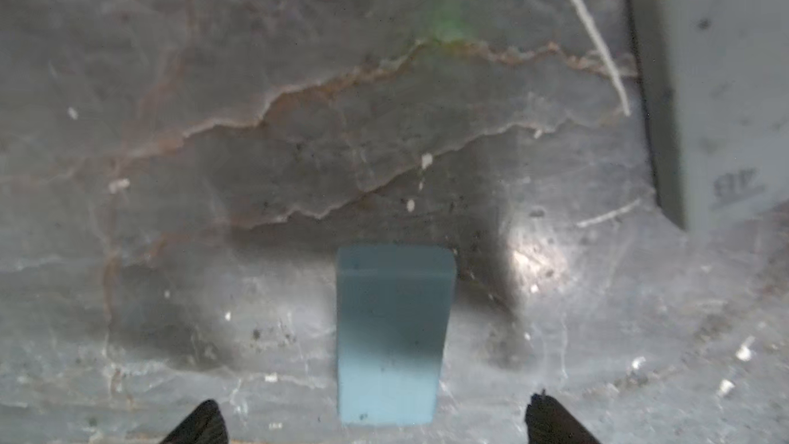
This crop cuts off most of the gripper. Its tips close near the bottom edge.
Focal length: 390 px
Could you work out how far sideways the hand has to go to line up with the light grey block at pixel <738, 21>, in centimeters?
Lining my fingers up with the light grey block at pixel <738, 21> takes a sideways move of 6 centimeters to the right.

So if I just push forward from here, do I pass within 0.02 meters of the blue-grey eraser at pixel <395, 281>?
no

